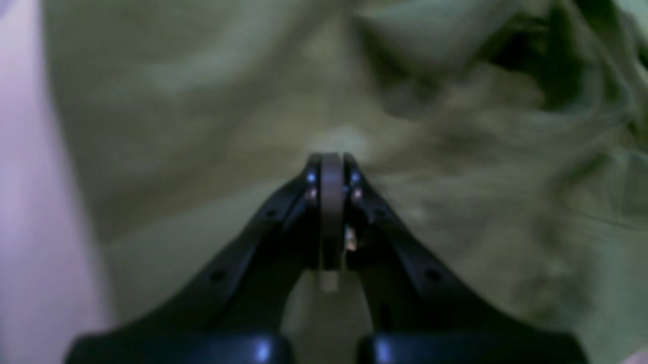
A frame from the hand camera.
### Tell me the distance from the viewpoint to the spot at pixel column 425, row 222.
The spot at pixel column 425, row 222 has a depth from the camera of 13.0 centimeters.

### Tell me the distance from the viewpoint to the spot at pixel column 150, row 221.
The spot at pixel column 150, row 221 has a depth from the camera of 12.7 centimeters.

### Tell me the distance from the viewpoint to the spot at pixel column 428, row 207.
The spot at pixel column 428, row 207 has a depth from the camera of 13.1 centimeters.

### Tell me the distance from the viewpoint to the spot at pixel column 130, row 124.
The spot at pixel column 130, row 124 has a depth from the camera of 12.3 centimeters.

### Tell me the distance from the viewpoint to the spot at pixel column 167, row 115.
The spot at pixel column 167, row 115 has a depth from the camera of 12.3 centimeters.

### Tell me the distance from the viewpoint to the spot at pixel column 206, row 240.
The spot at pixel column 206, row 240 has a depth from the camera of 12.6 centimeters.

